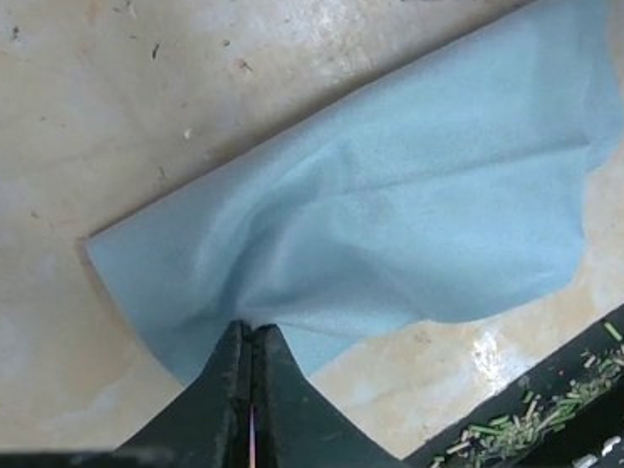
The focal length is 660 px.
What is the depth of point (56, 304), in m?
0.151
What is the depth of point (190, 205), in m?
0.147
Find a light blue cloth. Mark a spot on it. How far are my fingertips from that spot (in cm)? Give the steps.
Where the fingertips would meet: at (255, 342), depth ~ 14.9 cm
Light blue cloth: at (423, 198), depth ~ 16.5 cm
Forward = object depth - fingertip depth = 16.5 - 14.9 = 1.6 cm
Right of the fingertips ~ 4.2 cm
Down from the fingertips ~ -3.4 cm
Distance = sqrt(forward**2 + right**2 + down**2) = sqrt(1.6**2 + 4.2**2 + (-3.4)**2) = 5.6 cm
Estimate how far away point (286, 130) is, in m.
0.153
